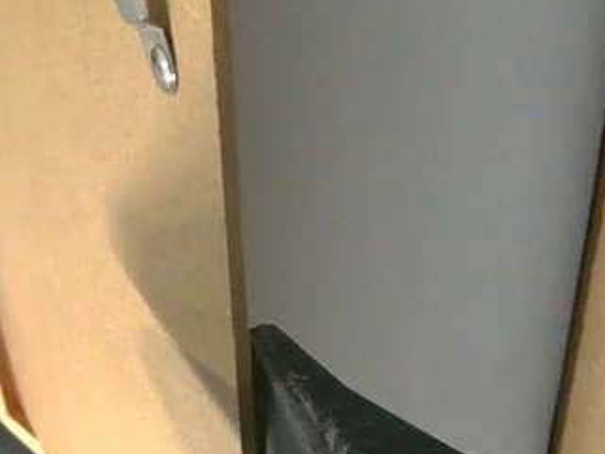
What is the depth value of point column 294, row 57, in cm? Estimated at 12.4cm.
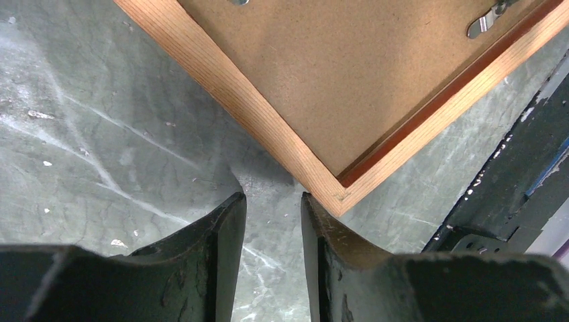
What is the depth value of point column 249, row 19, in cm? Estimated at 10.6cm.
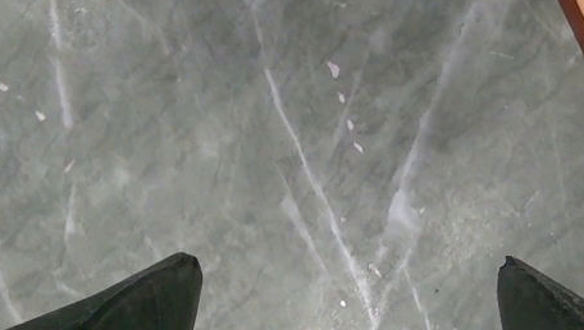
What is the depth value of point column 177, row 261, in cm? Estimated at 13.7cm.
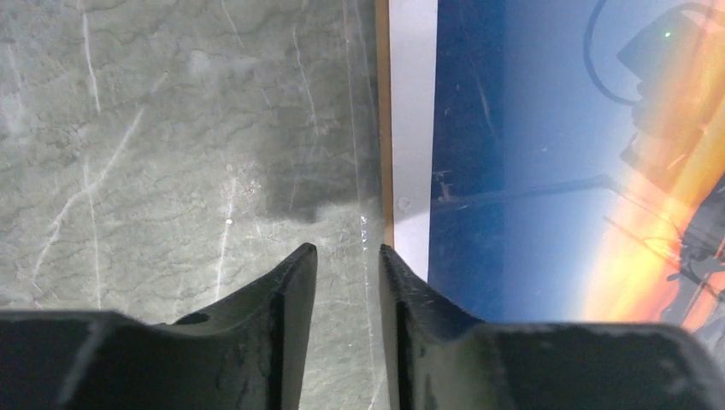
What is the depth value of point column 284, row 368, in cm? Estimated at 8.0cm.
